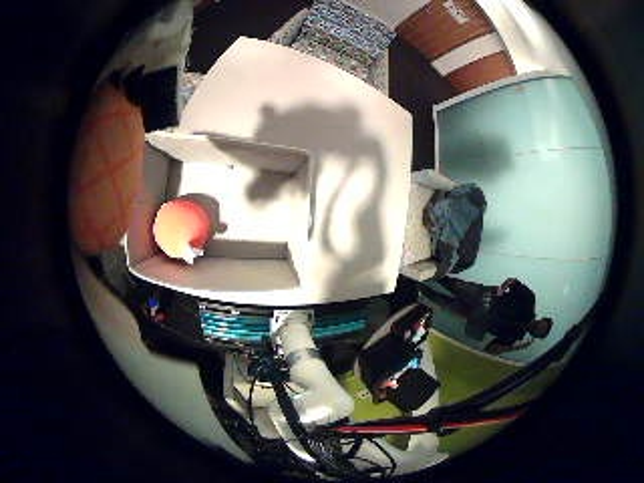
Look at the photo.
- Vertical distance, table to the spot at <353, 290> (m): 0.000
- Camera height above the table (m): 0.385
